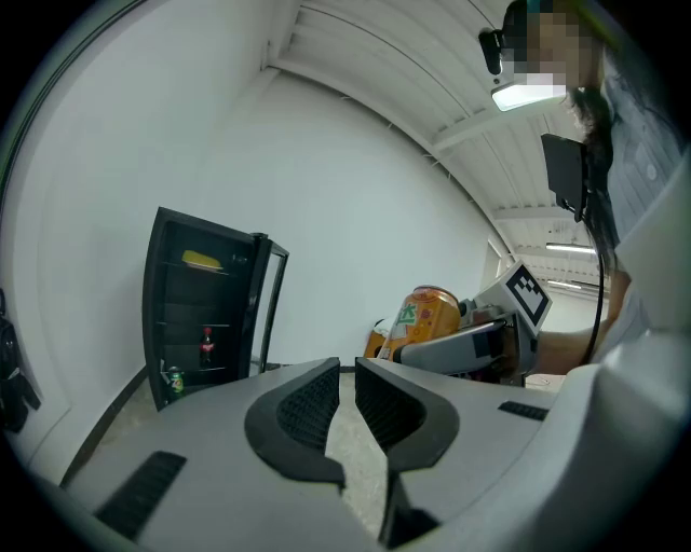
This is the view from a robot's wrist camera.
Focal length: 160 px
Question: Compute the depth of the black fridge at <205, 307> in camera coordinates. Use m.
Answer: 0.596 m

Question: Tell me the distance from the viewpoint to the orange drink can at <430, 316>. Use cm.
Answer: 13.9 cm

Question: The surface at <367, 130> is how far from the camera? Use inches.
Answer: 50.0 in

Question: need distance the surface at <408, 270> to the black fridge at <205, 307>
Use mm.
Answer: 1665 mm

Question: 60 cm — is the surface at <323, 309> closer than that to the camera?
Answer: no

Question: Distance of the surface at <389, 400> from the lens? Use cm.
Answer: 7.1 cm

